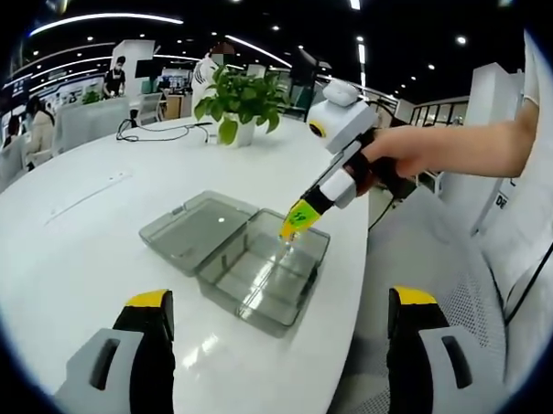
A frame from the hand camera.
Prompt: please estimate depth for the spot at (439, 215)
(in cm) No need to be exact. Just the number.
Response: 23

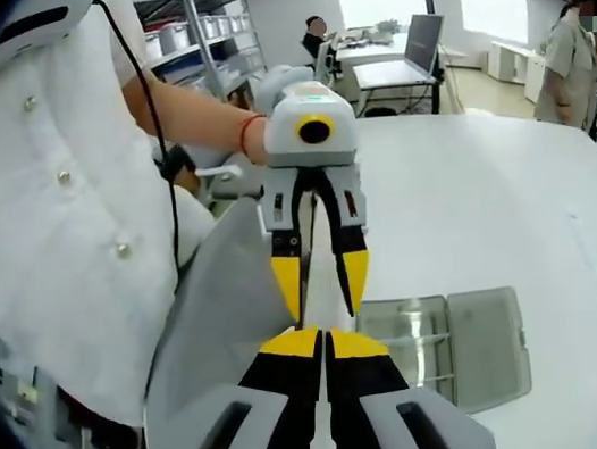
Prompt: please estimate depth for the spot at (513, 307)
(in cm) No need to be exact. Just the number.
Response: 21

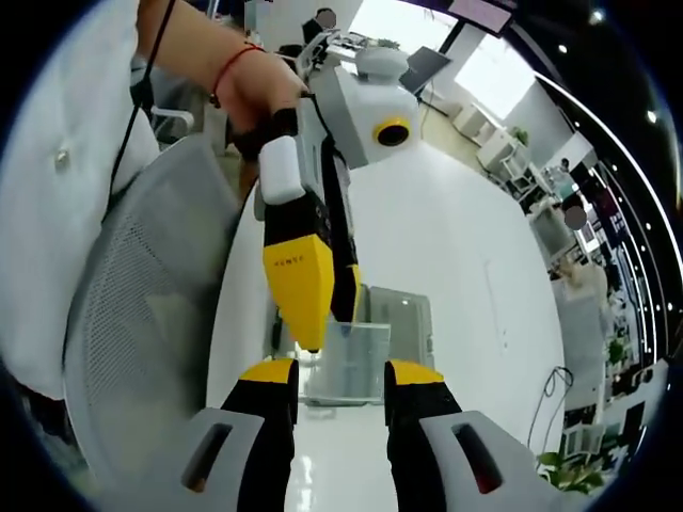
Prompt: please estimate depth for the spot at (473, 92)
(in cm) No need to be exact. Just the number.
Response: 307

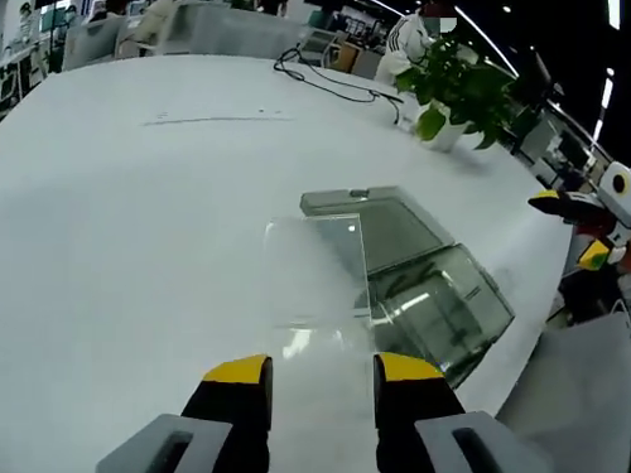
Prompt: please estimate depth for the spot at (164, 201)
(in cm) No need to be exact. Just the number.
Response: 25

